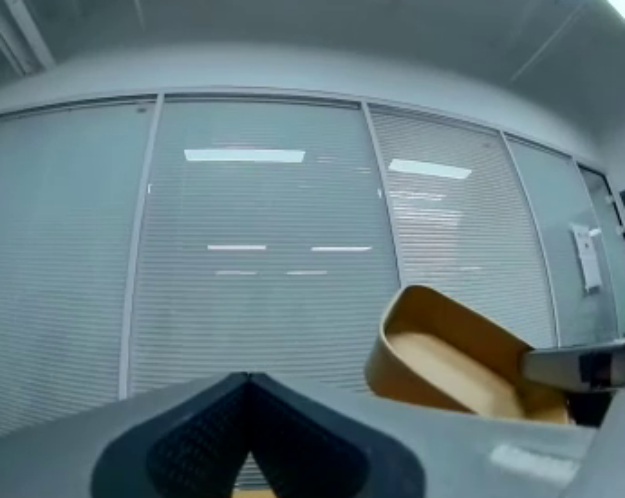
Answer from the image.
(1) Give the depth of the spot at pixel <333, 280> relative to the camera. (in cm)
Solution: 106.9 cm
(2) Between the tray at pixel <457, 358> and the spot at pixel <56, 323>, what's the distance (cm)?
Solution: 118.7 cm
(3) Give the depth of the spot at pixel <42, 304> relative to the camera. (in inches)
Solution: 28.1 in
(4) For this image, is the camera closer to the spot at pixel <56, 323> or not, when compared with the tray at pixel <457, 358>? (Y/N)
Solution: N
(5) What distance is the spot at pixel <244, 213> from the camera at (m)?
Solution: 1.049 m
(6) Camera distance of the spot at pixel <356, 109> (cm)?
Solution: 138.8 cm
